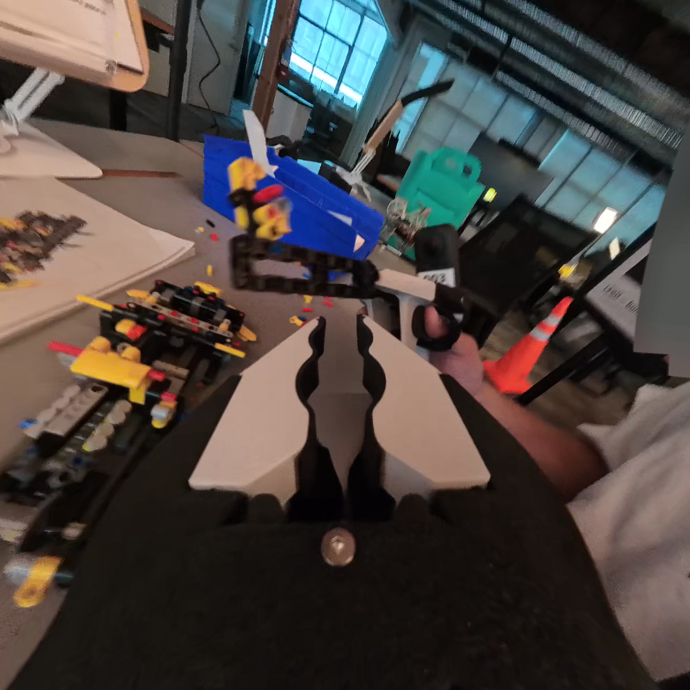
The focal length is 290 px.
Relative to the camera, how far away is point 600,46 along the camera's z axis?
11.813ft

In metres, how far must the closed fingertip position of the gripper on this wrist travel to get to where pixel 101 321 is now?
0.20

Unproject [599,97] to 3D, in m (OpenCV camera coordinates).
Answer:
(3.601, -3.494, 4.088)

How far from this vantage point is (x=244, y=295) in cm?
36.5

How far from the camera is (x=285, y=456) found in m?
0.07

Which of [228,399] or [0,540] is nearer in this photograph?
[228,399]

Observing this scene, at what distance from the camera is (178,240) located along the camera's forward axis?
368 mm

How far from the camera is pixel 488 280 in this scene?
3.916 feet

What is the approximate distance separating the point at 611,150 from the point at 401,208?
6.17 meters

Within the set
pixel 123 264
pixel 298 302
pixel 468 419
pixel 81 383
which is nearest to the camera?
pixel 468 419

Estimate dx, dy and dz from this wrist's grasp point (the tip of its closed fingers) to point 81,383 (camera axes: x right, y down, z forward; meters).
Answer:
(-0.184, 0.041, 0.049)

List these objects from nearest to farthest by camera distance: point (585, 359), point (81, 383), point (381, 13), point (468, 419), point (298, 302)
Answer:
point (468, 419) → point (81, 383) → point (298, 302) → point (585, 359) → point (381, 13)

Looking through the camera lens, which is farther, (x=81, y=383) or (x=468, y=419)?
(x=81, y=383)

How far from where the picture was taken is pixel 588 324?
12.157ft

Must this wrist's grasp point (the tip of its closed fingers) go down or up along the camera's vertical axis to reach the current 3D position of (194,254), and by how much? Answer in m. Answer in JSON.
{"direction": "up", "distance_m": 0.103}

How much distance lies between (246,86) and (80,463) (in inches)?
264.52

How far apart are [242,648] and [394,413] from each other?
5.4 cm

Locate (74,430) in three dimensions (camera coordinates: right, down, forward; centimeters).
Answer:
(-14.0, 4.4, 15.0)

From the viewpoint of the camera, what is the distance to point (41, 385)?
0.629 ft

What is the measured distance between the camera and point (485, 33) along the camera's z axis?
434.1cm

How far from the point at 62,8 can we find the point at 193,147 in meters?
0.44

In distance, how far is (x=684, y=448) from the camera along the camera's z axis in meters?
0.22

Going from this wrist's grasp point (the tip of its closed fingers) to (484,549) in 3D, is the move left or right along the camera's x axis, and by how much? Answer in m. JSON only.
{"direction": "right", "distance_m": 0.024}

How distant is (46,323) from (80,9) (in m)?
0.36

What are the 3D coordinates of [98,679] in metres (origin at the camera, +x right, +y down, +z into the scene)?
(-0.031, 0.043, 0.037)

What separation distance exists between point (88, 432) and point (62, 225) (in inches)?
10.66

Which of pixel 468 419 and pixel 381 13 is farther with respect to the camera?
pixel 381 13
